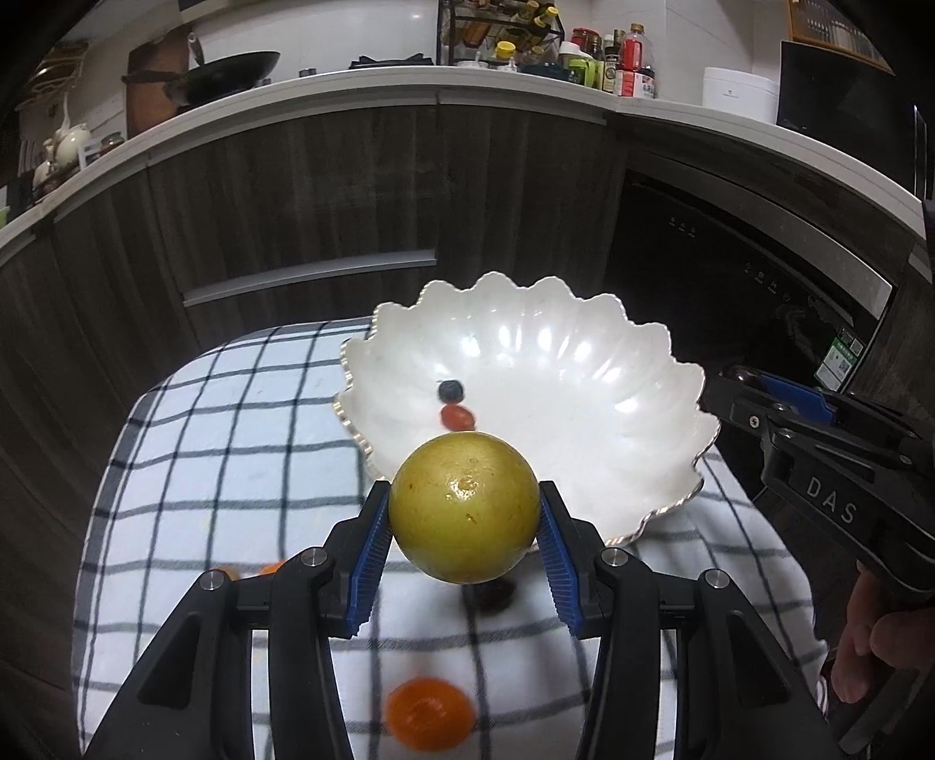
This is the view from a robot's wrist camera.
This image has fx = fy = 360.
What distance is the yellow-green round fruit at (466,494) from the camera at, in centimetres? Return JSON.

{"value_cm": 8.9}

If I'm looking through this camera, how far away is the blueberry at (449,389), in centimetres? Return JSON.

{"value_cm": 30.0}

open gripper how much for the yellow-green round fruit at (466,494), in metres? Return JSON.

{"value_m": 0.042}

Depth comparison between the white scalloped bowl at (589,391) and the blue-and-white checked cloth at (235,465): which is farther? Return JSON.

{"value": "white scalloped bowl"}

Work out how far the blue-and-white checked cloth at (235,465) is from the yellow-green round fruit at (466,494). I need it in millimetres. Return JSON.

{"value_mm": 251}

